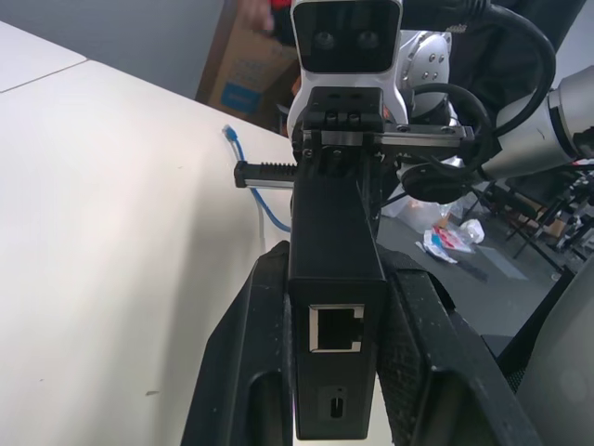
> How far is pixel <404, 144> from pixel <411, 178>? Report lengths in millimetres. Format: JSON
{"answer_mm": 127}
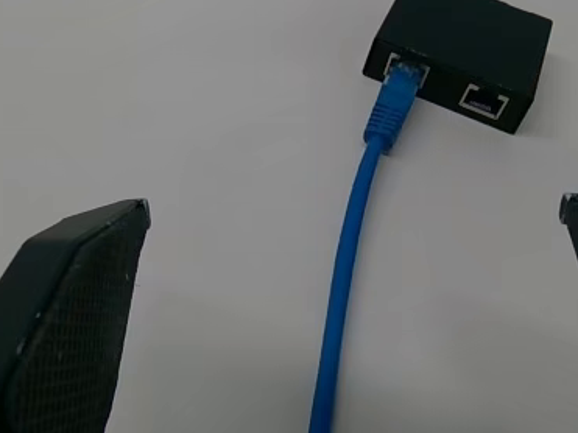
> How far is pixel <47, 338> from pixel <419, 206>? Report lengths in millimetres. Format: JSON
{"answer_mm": 117}
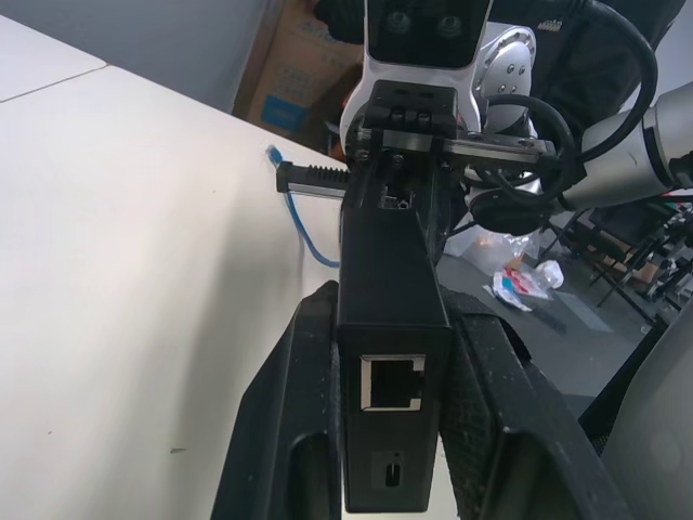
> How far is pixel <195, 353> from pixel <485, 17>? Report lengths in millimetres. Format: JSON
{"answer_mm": 219}
